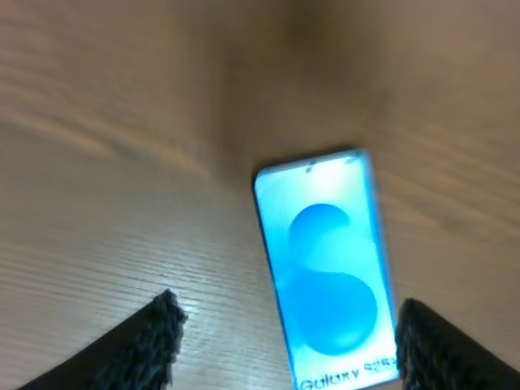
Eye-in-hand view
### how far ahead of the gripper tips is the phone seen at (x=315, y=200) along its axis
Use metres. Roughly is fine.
0.13 metres

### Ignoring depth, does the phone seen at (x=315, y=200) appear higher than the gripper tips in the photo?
yes

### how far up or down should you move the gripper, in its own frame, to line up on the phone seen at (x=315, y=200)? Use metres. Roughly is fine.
down: 0.03 metres

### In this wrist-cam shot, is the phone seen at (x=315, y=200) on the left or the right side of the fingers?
right

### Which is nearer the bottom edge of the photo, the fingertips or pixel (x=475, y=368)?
pixel (x=475, y=368)

